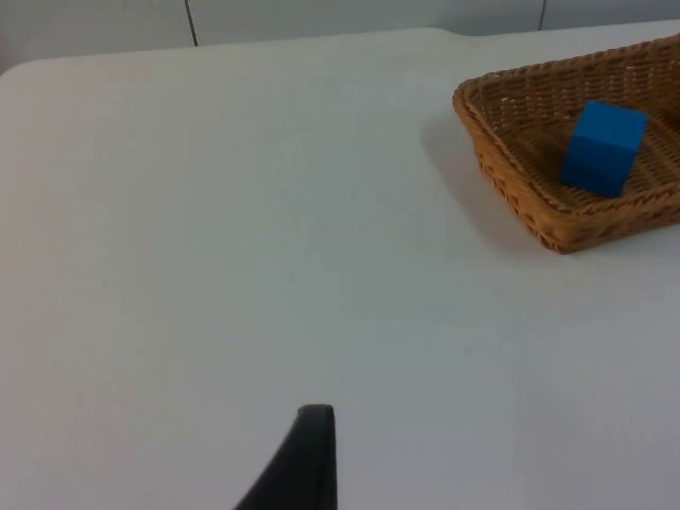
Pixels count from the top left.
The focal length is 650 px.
Prompt: what is distance of the spot at (135,172) to the camera
Report lengths in millimetres.
Response: 600 mm

Prompt: Let me know the depth of the spot at (366,241). Report lengths in millimetres.
Response: 535 mm

Prompt: What's the z-distance of the spot at (98,52) from the camera in millimetres?
Response: 732 mm

Prompt: Quick one: depth of the spot at (570,461) in millimetres?
Response: 409 mm

Prompt: The spot at (429,398) or the spot at (343,230), which one's closer?
Response: the spot at (429,398)

Prompt: Report the point-to-point distance between the spot at (366,241) and the spot at (191,387). Report lengths in millimetres.
Response: 182 mm

Prompt: I want to know how far the spot at (191,387) is from the camera. Report lengths in millimetres.
Response: 450 mm

